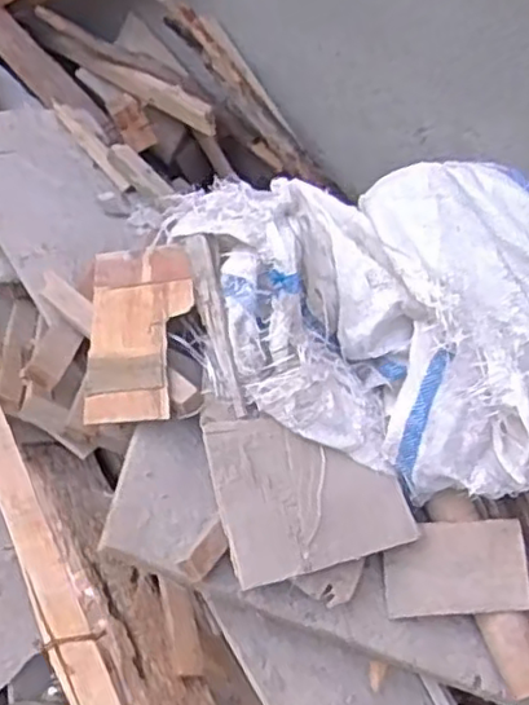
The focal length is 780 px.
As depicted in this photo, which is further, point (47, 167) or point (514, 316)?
point (47, 167)

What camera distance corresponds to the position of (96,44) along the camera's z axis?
118.6 cm

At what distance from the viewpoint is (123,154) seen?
3.447 feet

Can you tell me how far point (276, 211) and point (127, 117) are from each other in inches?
14.99

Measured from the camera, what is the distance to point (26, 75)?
1.256 meters

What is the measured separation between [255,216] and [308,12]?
0.304 meters

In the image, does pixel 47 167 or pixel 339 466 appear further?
pixel 47 167

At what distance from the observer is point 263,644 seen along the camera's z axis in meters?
0.861

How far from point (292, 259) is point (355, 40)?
0.304 m

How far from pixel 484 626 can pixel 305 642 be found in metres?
0.219

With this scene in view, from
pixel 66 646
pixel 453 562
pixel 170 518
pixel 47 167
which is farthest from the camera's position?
pixel 47 167

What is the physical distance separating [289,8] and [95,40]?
1.154 ft

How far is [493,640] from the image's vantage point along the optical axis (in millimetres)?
896

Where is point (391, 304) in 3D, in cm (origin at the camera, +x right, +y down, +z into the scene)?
(13.5, -4.9, 83.4)

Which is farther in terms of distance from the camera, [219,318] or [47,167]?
[47,167]

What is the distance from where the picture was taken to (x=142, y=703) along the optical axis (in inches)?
31.10

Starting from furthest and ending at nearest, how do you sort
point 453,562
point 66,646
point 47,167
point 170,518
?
point 47,167
point 453,562
point 170,518
point 66,646

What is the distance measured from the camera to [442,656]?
2.931 feet

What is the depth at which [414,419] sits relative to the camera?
2.740ft

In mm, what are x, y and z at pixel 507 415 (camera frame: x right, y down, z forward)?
(246, 65, 781)

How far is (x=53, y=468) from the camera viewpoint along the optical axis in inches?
39.60

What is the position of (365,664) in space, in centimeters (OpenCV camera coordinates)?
(12.3, 37.9, 91.5)

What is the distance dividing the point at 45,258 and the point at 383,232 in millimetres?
409
